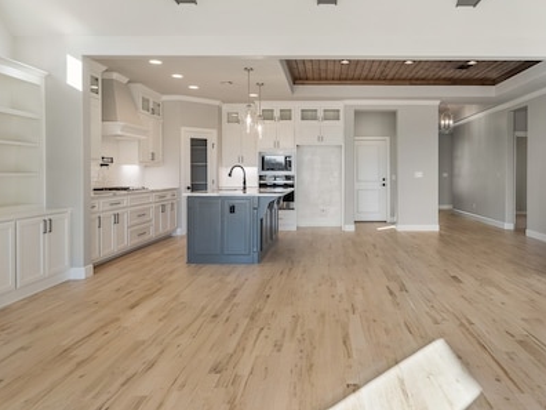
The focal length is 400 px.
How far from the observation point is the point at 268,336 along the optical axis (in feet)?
10.2

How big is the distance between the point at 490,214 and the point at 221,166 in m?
6.30

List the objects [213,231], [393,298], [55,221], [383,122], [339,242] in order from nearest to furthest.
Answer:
[393,298] < [55,221] < [213,231] < [339,242] < [383,122]

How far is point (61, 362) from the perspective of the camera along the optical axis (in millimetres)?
2871

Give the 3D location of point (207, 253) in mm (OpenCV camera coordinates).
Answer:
(-847, 635, 5662)

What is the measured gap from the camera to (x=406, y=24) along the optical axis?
4209 millimetres

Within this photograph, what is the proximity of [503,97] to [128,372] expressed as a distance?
7861 millimetres

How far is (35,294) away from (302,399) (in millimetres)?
3364

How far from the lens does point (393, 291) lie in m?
4.09

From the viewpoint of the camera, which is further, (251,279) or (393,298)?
(251,279)

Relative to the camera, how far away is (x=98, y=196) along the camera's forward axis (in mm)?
5500

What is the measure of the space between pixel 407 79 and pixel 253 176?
12.4 ft

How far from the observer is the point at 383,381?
2.36m

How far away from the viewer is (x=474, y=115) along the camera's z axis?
9490 mm

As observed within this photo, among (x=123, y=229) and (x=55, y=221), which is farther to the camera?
(x=123, y=229)

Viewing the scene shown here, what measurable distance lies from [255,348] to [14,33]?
4458mm

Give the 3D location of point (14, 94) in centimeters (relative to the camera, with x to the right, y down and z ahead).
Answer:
(-282, -124, 481)

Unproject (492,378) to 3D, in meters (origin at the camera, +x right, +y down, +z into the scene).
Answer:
(1.30, 1.03, 2.28)

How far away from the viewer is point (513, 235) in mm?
7315

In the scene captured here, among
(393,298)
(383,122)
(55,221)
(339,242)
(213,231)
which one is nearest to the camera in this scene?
(393,298)

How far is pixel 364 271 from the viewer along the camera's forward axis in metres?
4.97

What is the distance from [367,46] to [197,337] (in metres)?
3.47

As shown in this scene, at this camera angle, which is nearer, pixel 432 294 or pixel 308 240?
pixel 432 294
